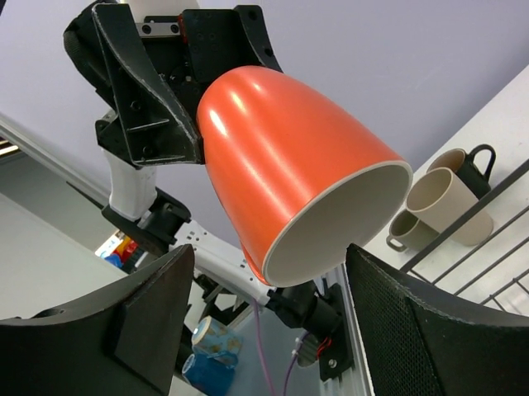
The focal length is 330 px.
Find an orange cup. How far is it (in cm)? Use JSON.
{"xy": [307, 185], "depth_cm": 11.4}
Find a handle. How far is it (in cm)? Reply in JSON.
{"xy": [480, 148], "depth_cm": 47.1}
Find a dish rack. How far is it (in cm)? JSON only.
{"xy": [488, 274], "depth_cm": 41.3}
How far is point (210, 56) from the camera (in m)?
0.241
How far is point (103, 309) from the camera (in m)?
0.071
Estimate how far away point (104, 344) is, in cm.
6.9
